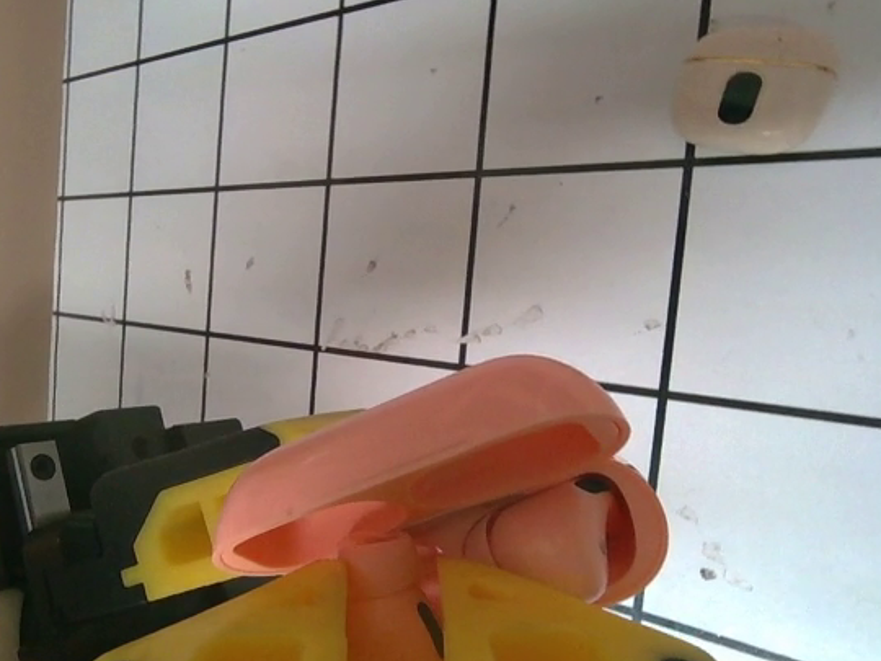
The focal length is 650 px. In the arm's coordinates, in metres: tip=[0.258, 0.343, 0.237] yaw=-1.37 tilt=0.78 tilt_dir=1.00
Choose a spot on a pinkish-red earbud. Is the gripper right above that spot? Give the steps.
Pinkish-red earbud: at (384, 611)
Where the gripper would land: (394, 597)
Error right in the picture ≈ 0.002 m
Error up in the picture ≈ 0.001 m
Picture right, in the arm's axes = (cos(yaw), sin(yaw)) = (cos(-1.37), sin(-1.37)) = (0.199, -0.980)
Picture up, in the arm's axes = (-sin(yaw), cos(yaw)) = (0.980, 0.199)
Move = error right × picture right + error up × picture up = 0.002 × (0.199, -0.980) + 0.001 × (0.980, 0.199) = (0.001, -0.002) m
Target = tip + move = (0.258, 0.343) + (0.001, -0.002) = (0.259, 0.341) m
Distance to move = √(0.001² + (-0.002)²) = 0.002 m
Lined up (within 0.02 m)? 0.002 < 0.02, so yes
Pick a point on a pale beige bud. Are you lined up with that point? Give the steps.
Pale beige bud: at (752, 88)
Where the gripper would land: (394, 597)
Error right in the picture ≈ 0.031 m
Error up in the picture ≈ 0.140 m
Picture right, in the arm's axes = (cos(yaw), sin(yaw)) = (cos(-1.37), sin(-1.37)) = (0.199, -0.980)
Picture up, in the arm's axes = (-sin(yaw), cos(yaw)) = (0.980, 0.199)
Move = error right × picture right + error up × picture up = 0.031 × (0.199, -0.980) + 0.140 × (0.980, 0.199) = (0.143, -0.003) m
Target = tip + move = (0.258, 0.343) + (0.143, -0.003) = (0.401, 0.340) m
Distance to move = √(0.143² + (-0.003)²) = 0.143 m
Lined up (within 0.02 m)? 0.143 ≥ 0.02, so no
